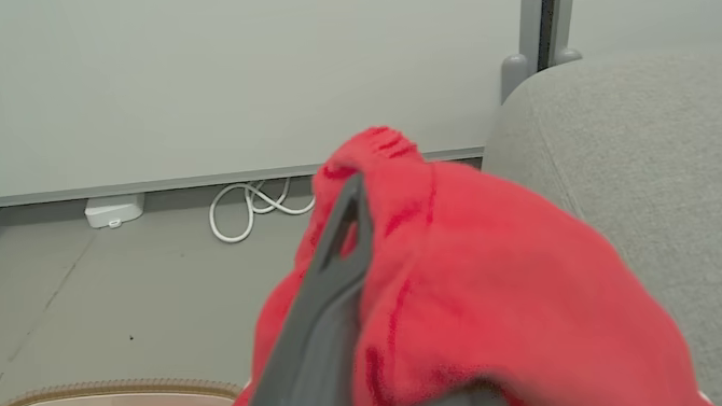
Input: Tell me the distance from the viewpoint to point (657, 19). Tell me briefly.
Output: Estimated at 28.7 inches.
Input: Depth reading at point (239, 141)? Answer in a sentence.
Output: It's about 34.1 inches away.
Input: Could you tell me how far apart point (371, 74) and point (291, 13) really are? Tell me briefly.
Output: About 5.8 inches apart.
Input: which is deeper point (291, 13) or point (675, 250)
Answer in a sentence.
Output: That's point (291, 13).
Input: What's the camera depth reading for point (127, 166)? Tell me briefly.
Output: About 35.3 inches from the camera.
